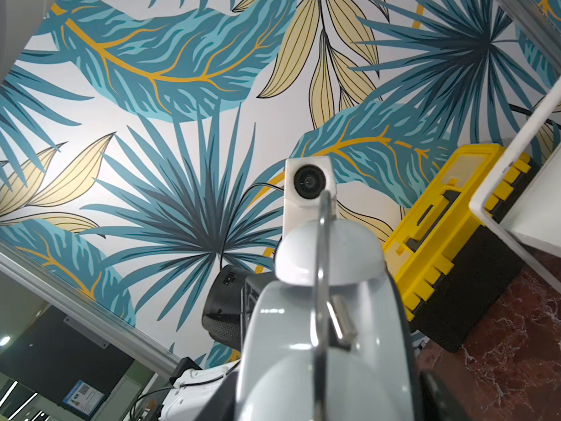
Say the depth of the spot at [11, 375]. In this image, the depth of the spot at [11, 375] is roughly 77.0 centimetres.
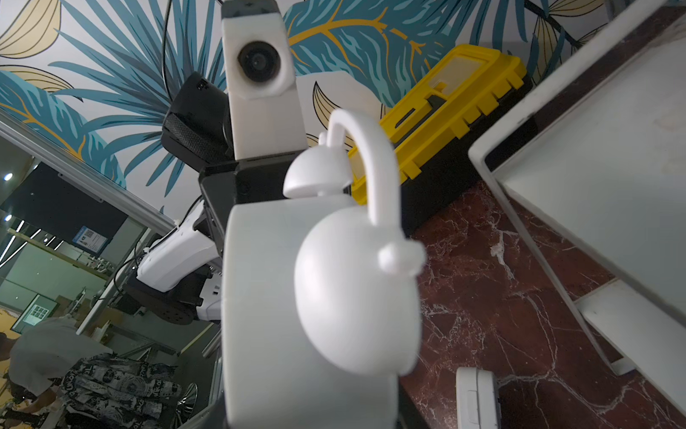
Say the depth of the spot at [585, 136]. In this image, the depth of the spot at [585, 136] is roughly 15.3 centimetres.
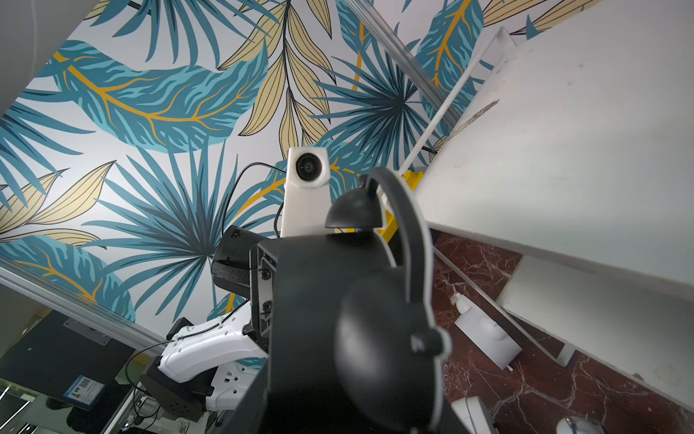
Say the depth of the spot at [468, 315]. In this image, the depth of the spot at [468, 315] is roughly 38.8 centimetres.
